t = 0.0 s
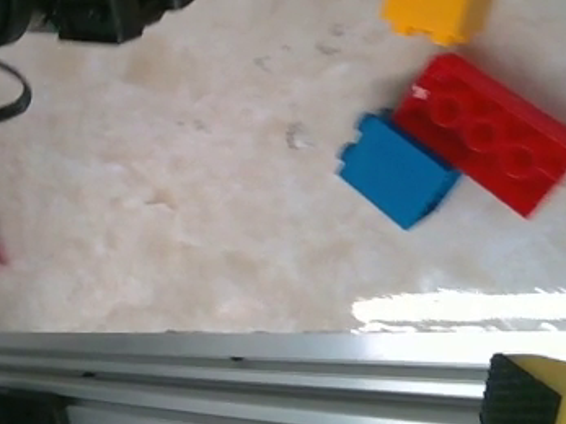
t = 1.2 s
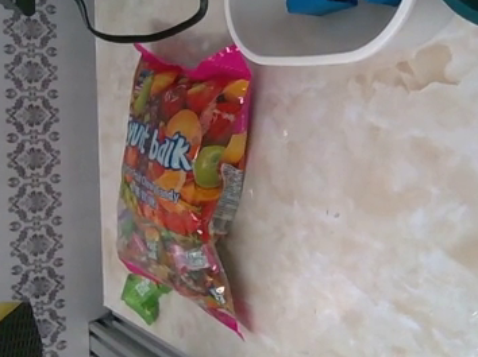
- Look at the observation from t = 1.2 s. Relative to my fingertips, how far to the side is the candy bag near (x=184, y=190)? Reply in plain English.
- To line the gripper up with the candy bag near (x=184, y=190), it needs to move 6cm left.
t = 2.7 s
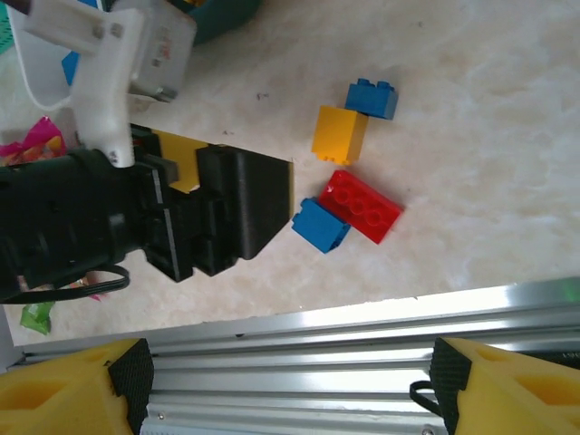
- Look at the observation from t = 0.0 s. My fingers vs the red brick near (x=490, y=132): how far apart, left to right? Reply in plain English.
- I need to move sideways to line up with the red brick near (x=490, y=132), and the move is 10cm right.
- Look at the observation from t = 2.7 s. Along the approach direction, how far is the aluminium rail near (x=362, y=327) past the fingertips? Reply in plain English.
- The axial distance from the jaws to the aluminium rail near (x=362, y=327) is 18cm.
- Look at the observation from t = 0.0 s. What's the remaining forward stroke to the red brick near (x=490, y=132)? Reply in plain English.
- The approach-axis offset between the TCP and the red brick near (x=490, y=132) is 15cm.
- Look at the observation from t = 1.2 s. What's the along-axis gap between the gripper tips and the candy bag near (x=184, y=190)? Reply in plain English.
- In the gripper's forward direction, the gap from the tips to the candy bag near (x=184, y=190) measures 31cm.
